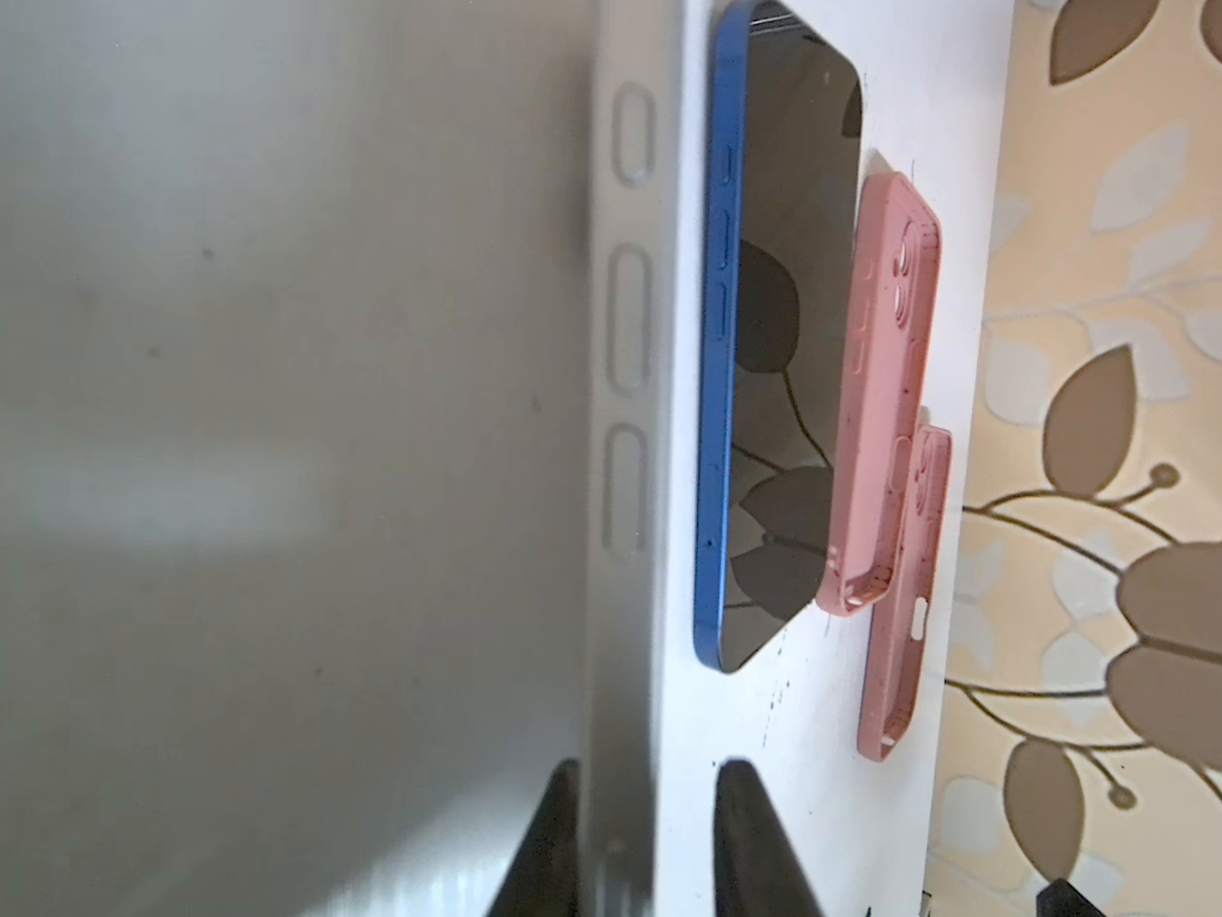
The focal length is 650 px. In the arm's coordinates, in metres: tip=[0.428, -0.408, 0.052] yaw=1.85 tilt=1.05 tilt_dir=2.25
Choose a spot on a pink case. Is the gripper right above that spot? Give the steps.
Pink case: at (897, 625)
Spot straight below the gripper: (512, 746)
Offset right in the picture ≈ 0.253 m
Offset up in the picture ≈ -0.067 m (measured in the arm's xy plane; from this camera angle, the point appears above the landing spot)
Picture right, in the arm's axes = (cos(yaw), sin(yaw)) = (cos(1.85), sin(1.85)) = (-0.276, 0.961)
Picture up, in the arm's axes = (-sin(yaw), cos(yaw)) = (-0.961, -0.276)
Move = offset right * picture right + offset up * picture up = 0.253 * (-0.276, 0.961) + (-0.067) * (-0.961, -0.276) = (-0.005, 0.262) m
Goal = tip + move = (0.428, -0.408) + (-0.005, 0.262) = (0.423, -0.146) m
Length of the move = sqrt((-0.005)^2 + 0.262^2) = 0.262 m
Lined up (within 0.02 m)? 0.262 >= 0.02, so no
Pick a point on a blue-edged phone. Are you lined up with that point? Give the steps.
Blue-edged phone: at (787, 90)
Spot straight below the gripper: (512, 746)
Offset right in the picture ≈ 0.076 m
Offset up in the picture ≈ 0.116 m
Picture right, in the arm's axes = (cos(yaw), sin(yaw)) = (cos(1.85), sin(1.85)) = (-0.276, 0.961)
Picture up, in the arm's axes = (-sin(yaw), cos(yaw)) = (-0.961, -0.276)
Move = offset right * picture right + offset up * picture up = 0.076 * (-0.276, 0.961) + 0.116 * (-0.961, -0.276) = (-0.132, 0.041) m
Goal = tip + move = (0.428, -0.408) + (-0.132, 0.041) = (0.296, -0.367) m
Length of the move = sqrt((-0.132)^2 + 0.041^2) = 0.138 m
Lined up (within 0.02 m)? 0.138 >= 0.02, so no
